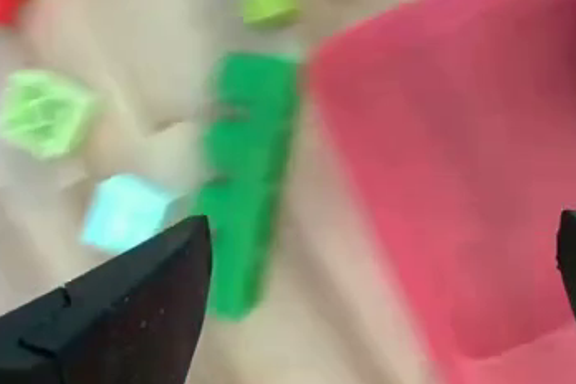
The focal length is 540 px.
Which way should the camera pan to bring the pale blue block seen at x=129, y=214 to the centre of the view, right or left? Left
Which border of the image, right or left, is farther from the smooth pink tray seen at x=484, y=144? Left
